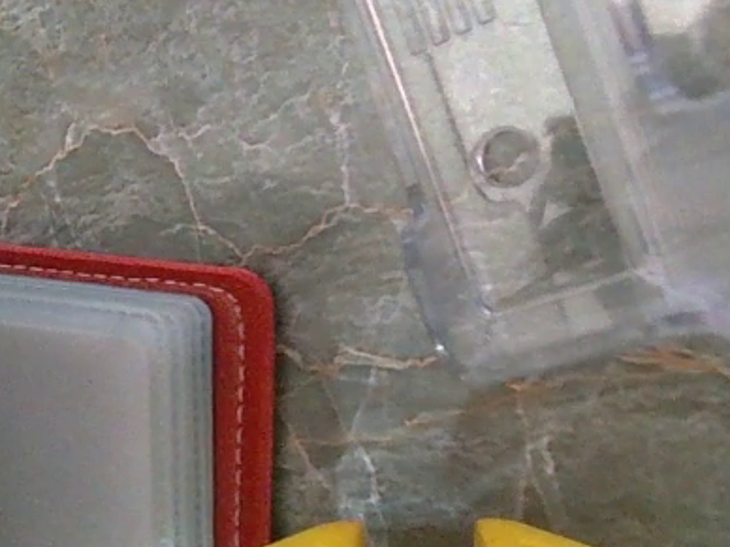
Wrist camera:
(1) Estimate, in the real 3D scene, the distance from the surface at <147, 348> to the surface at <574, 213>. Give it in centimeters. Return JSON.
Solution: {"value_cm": 5.8}
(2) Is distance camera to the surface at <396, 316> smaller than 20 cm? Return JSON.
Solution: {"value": true}
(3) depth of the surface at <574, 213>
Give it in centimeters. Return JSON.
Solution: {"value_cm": 8.5}
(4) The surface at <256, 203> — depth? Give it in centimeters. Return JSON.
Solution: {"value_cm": 10.0}
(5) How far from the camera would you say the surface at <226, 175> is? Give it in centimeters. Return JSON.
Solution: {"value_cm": 10.1}
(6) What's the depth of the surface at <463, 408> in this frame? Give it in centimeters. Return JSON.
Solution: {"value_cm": 9.3}
